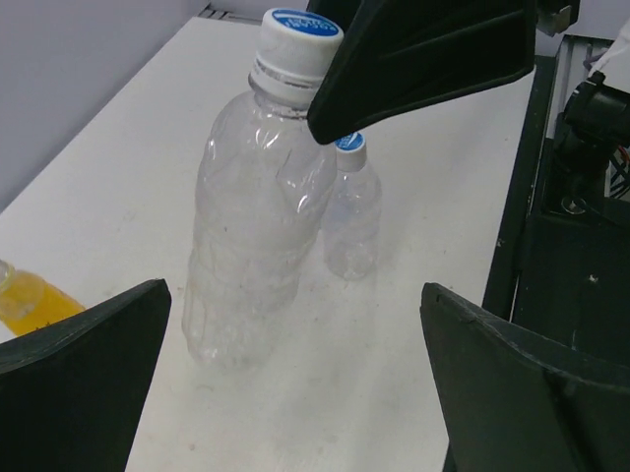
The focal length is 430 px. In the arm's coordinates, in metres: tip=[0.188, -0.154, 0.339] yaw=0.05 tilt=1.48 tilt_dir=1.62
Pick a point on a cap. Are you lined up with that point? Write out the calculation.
Cap: at (299, 38)
Where the gripper would land if it went straight down: (325, 444)
Gap right in the picture ≈ 0.006 m (as if seen from straight overhead; perspective puts the point's pixel left of the landing spot)
Gap up in the picture ≈ 0.063 m
Picture right, in the arm's axes = (cos(yaw), sin(yaw)) = (cos(0.05), sin(0.05)) = (0.999, 0.050)
Picture up, in the arm's axes = (-sin(yaw), cos(yaw)) = (-0.050, 0.999)
Move = gap right × picture right + gap up × picture up = 0.006 × (0.999, 0.050) + 0.063 × (-0.050, 0.999) = (0.003, 0.063) m
New position = tip + move = (0.188, -0.154) + (0.003, 0.063) = (0.191, -0.091) m
Distance to move = √(0.003² + 0.063²) = 0.063 m
Lined up (within 0.02 m)? 0.063 ≥ 0.02, so no
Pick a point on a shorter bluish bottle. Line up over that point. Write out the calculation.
Shorter bluish bottle: at (354, 206)
Where the gripper would land if it went straight down: (325, 444)
Gap right in the picture ≈ 0.035 m
Gap up in the picture ≈ 0.183 m
Picture right, in the arm's axes = (cos(yaw), sin(yaw)) = (cos(0.05), sin(0.05)) = (0.999, 0.050)
Picture up, in the arm's axes = (-sin(yaw), cos(yaw)) = (-0.050, 0.999)
Move = gap right × picture right + gap up × picture up = 0.035 × (0.999, 0.050) + 0.183 × (-0.050, 0.999) = (0.026, 0.185) m
New position = tip + move = (0.188, -0.154) + (0.026, 0.185) = (0.214, 0.031) m
Distance to move = √(0.026² + 0.185²) = 0.187 m
Already lined up (within 0.02 m)? 0.187 ≥ 0.02, so no
